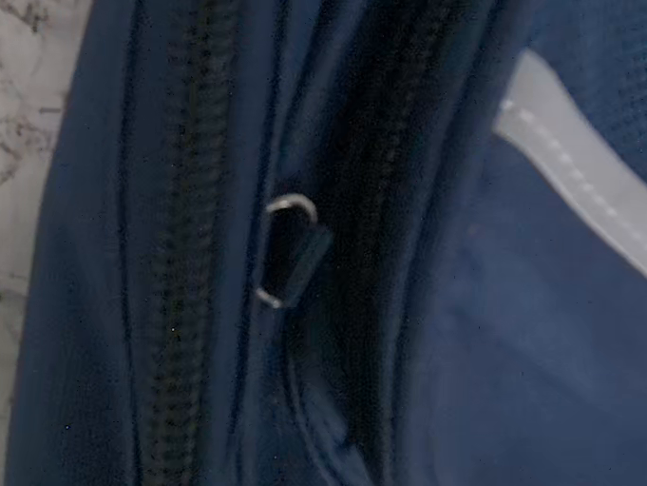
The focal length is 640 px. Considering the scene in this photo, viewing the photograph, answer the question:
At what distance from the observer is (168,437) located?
0.267ft

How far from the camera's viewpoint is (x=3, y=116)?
0.297 feet

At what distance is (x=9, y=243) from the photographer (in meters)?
0.096

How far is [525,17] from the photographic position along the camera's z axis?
0.296 feet
